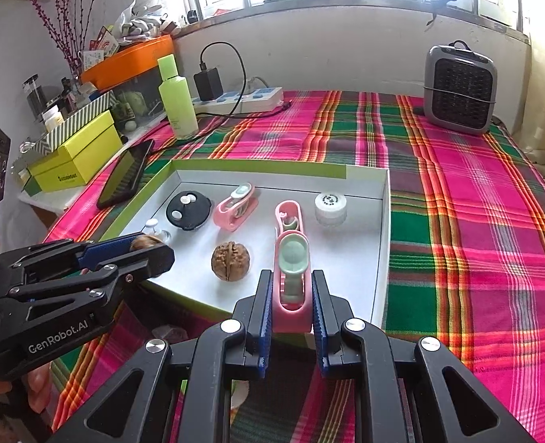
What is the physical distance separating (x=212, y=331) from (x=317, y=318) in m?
0.039

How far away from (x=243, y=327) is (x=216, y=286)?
0.365 feet

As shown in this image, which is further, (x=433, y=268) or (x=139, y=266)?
(x=433, y=268)

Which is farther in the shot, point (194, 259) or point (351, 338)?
point (194, 259)

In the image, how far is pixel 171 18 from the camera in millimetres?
451

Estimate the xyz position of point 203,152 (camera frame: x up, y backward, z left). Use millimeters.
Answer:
(101, -346, 103)

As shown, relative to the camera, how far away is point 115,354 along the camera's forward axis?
152 millimetres

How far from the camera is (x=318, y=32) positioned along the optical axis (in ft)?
1.441

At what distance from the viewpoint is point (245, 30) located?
0.481 metres

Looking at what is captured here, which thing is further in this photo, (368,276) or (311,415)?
(368,276)

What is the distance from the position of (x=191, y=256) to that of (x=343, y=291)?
5.18 inches

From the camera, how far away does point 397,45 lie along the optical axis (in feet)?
1.295

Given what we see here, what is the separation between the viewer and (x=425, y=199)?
20.6 centimetres

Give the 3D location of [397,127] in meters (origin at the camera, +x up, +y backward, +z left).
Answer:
(0.141, -0.315, -0.184)

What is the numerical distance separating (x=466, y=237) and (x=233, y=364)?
0.208m

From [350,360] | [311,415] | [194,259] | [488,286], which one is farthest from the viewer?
[194,259]

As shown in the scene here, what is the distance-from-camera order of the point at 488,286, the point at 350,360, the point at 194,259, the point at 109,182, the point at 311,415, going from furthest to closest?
the point at 109,182 > the point at 194,259 > the point at 488,286 > the point at 311,415 > the point at 350,360

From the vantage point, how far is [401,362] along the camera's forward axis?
6.1cm

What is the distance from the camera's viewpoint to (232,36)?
0.500 meters

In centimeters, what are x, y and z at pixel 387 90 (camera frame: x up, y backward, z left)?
(31.0, -47.8, -26.8)

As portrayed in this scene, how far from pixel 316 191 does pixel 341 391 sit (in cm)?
17.4

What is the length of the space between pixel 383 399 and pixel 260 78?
0.662 m

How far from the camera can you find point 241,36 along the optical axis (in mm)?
495
